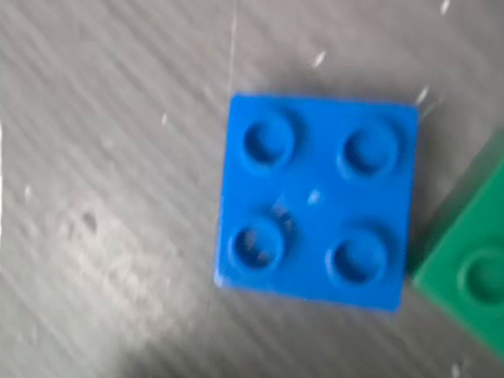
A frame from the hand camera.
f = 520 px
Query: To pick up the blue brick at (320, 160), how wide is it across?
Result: Something like 30 millimetres.
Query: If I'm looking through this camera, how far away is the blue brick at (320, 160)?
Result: It's 84 millimetres away.
